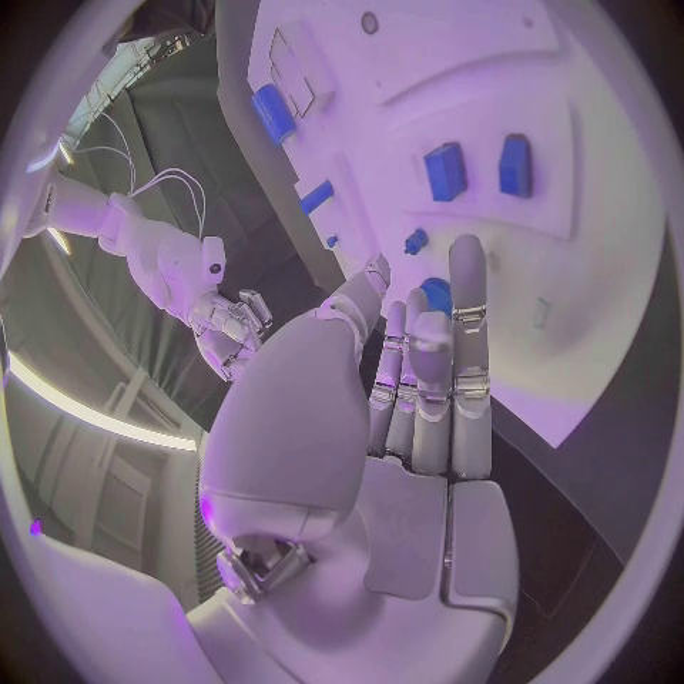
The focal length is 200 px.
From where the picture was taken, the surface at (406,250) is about 0.154 meters away.
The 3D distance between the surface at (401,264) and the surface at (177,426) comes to 2.605 meters.
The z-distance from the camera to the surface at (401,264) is 0.201 meters.
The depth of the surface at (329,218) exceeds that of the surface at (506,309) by 0.153 meters.
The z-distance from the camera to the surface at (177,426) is 1.640 meters.
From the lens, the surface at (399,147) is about 0.106 meters away.
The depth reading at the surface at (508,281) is 0.100 meters.
